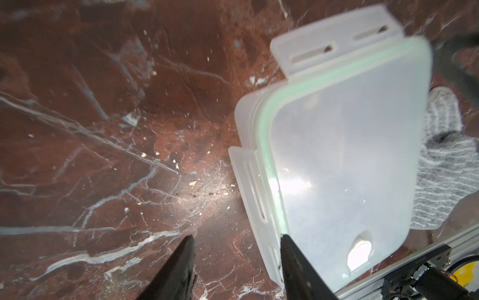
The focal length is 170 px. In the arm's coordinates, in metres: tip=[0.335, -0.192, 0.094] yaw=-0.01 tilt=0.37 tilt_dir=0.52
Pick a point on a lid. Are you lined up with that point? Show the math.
Lid: at (338, 124)
Spot straight below the gripper: (211, 178)
Offset right in the picture ≈ 0.071 m
Offset up in the picture ≈ 0.060 m
Picture right, in the arm's axes = (cos(yaw), sin(yaw)) = (cos(-0.01), sin(-0.01)) = (1.000, -0.010)
Picture up, in the arm's axes = (-sin(yaw), cos(yaw)) = (0.010, 1.000)
Move = offset right · picture right + offset up · picture up = 0.071 · (1.000, -0.010) + 0.060 · (0.010, 1.000) = (0.072, 0.059) m
Target = tip + move = (0.335, -0.192) + (0.072, 0.059) = (0.407, -0.133) m
Distance to move = √(0.072² + 0.059²) = 0.093 m
Lined up (within 0.02 m)? 0.093 ≥ 0.02, so no
